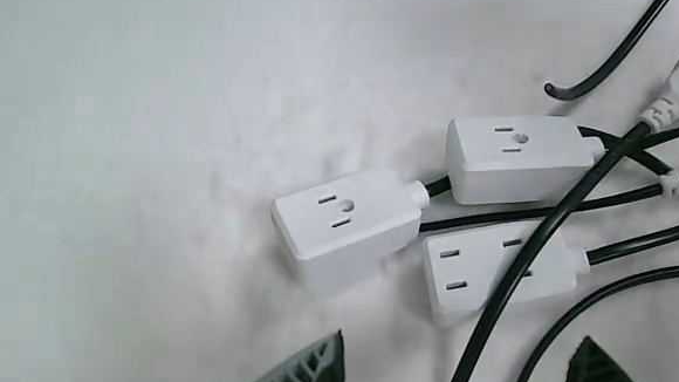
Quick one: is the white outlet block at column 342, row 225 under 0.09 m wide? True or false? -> true
